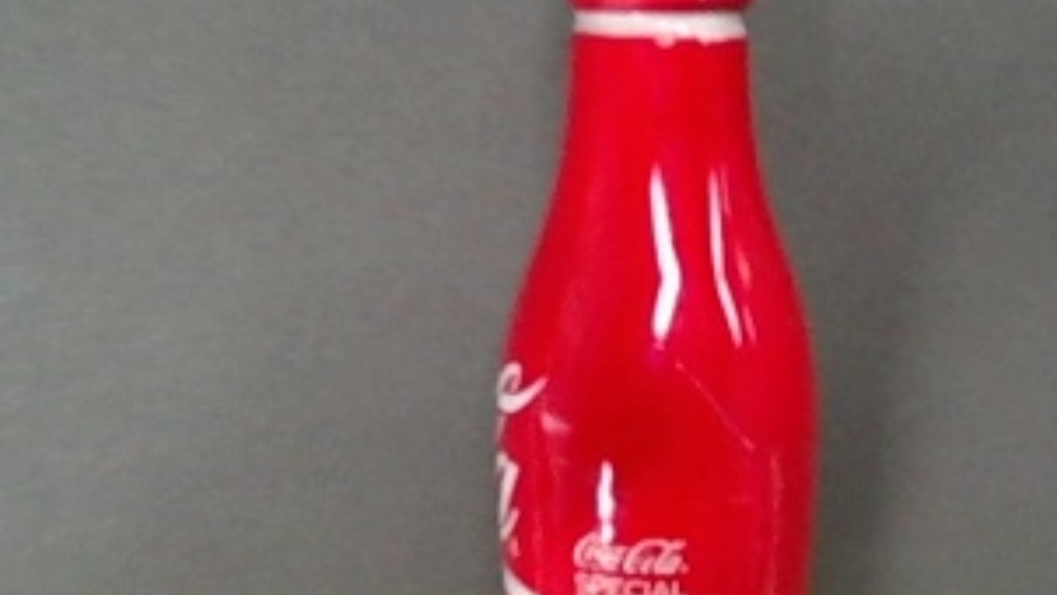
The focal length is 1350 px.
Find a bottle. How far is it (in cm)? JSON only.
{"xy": [656, 386], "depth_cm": 18.0}
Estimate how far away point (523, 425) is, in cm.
18.8
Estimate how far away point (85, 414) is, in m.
0.243
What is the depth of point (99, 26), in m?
0.228
